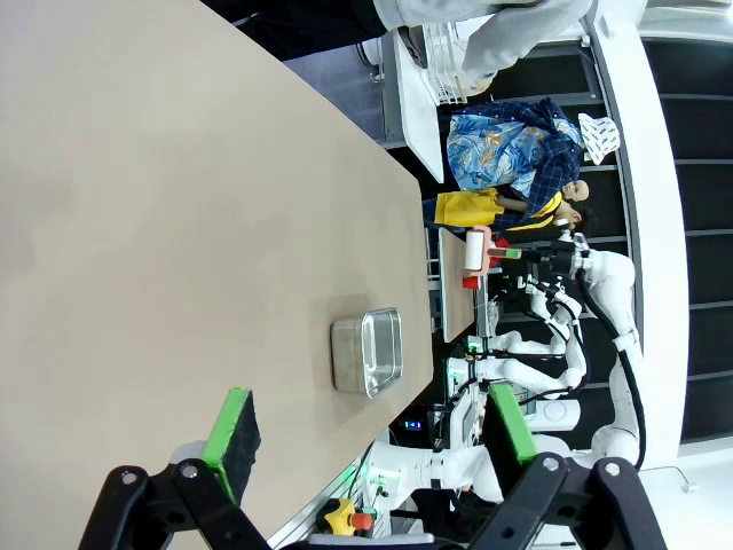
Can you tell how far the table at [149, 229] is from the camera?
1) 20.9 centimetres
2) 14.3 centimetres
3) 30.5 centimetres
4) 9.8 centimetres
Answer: 3
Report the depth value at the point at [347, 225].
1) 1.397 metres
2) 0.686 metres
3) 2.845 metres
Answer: 2
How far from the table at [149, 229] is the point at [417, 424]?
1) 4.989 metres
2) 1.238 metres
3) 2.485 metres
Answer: 3
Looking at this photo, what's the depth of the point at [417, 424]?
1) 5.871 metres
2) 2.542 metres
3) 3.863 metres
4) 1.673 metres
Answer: 2
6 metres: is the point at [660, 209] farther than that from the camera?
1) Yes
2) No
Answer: 2
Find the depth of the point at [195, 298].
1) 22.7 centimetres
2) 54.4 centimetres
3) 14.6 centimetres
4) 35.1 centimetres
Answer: 4
